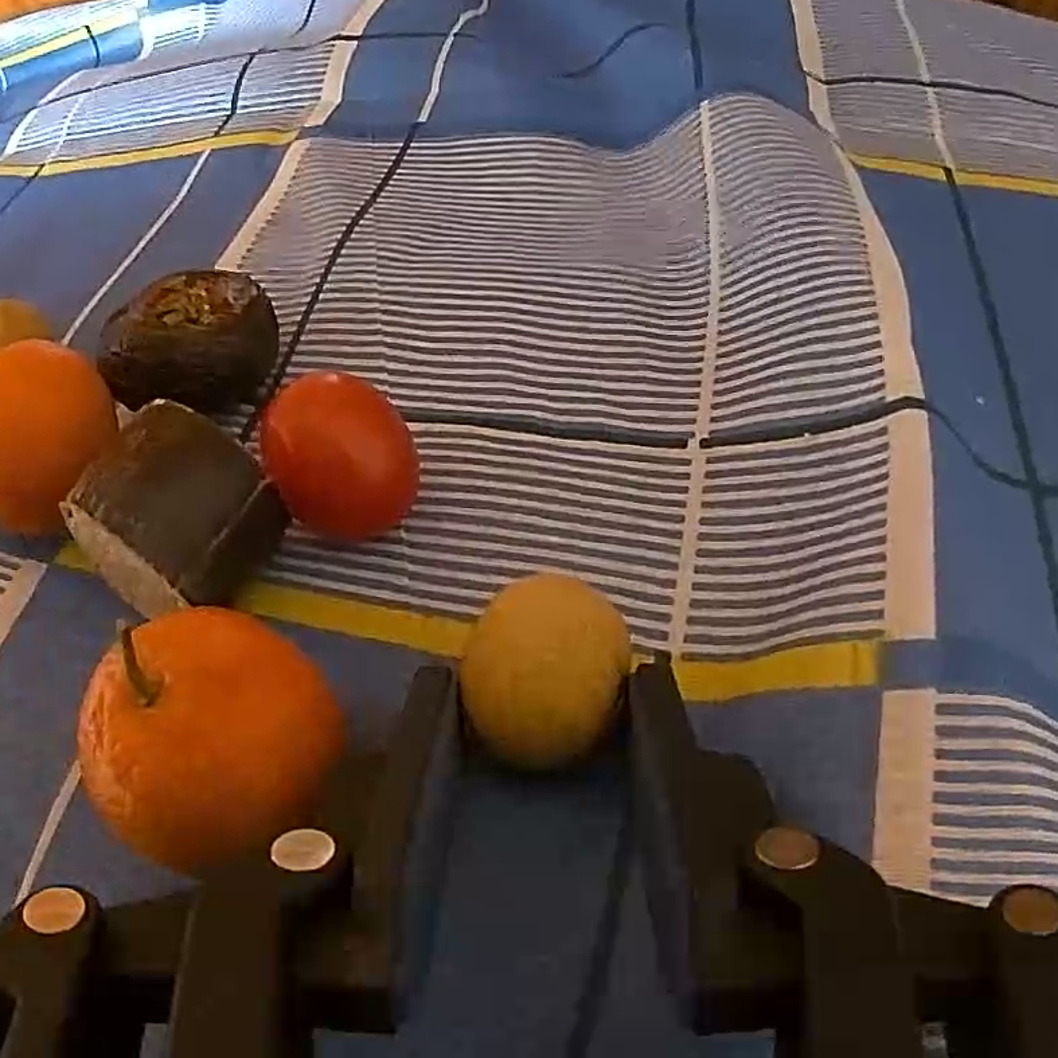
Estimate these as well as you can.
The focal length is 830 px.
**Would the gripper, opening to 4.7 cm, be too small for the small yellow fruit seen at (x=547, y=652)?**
Nope.

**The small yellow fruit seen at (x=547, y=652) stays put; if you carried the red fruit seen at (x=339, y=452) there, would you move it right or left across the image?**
Right.

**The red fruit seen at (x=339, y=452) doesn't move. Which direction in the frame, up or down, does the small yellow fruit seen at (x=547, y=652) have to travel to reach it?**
Up.

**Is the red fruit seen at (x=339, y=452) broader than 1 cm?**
Yep.

